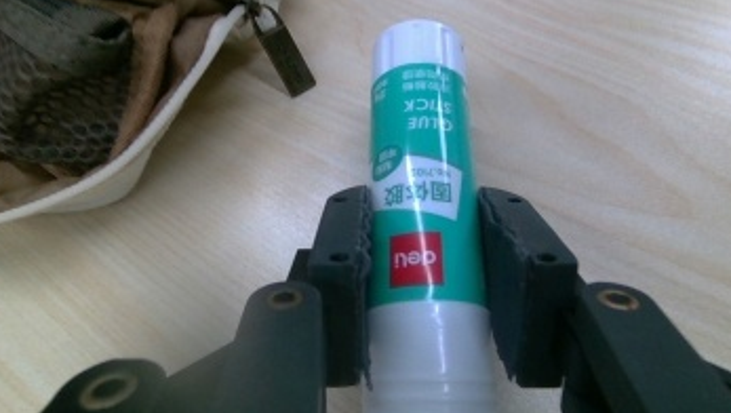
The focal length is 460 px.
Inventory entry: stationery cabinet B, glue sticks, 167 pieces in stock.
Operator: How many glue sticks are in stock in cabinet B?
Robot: Cabinet B has 167 glue sticks in stock.
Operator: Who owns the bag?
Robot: Can't tell from the photo.
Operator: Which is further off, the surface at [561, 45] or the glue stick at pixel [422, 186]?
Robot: the surface at [561, 45]
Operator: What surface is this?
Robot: A light wood-grain surface.
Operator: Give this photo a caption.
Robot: Gripper holding a Deli glue stick
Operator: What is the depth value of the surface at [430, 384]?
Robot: 7.5cm
